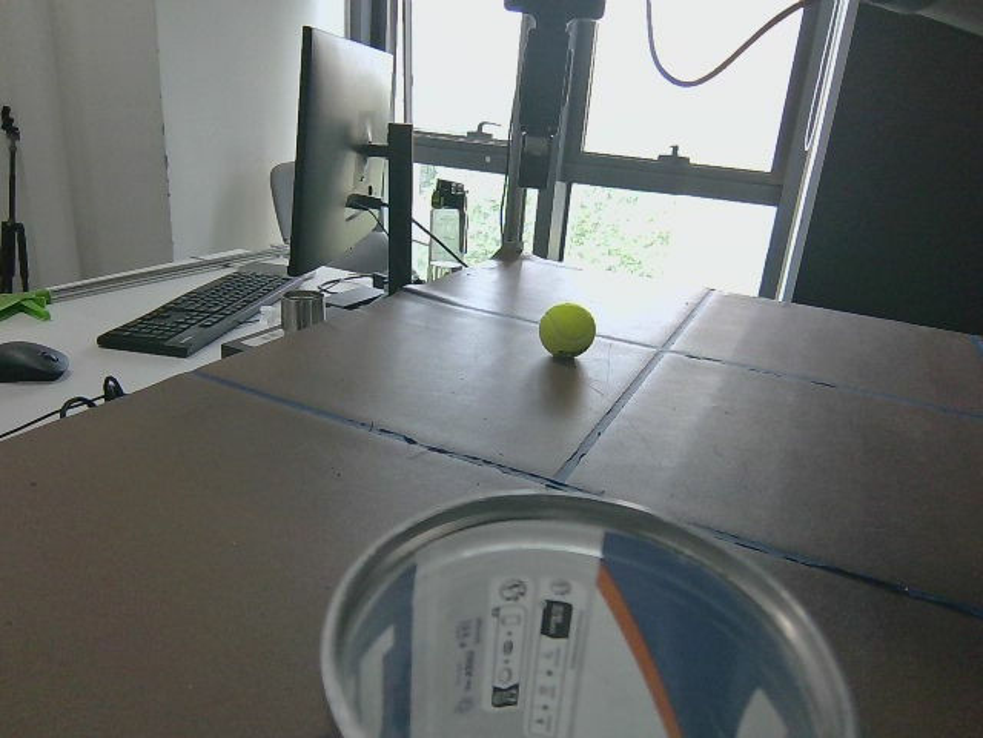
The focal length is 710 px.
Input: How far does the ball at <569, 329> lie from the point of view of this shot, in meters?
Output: 0.829
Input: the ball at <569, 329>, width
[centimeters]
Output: 6.5
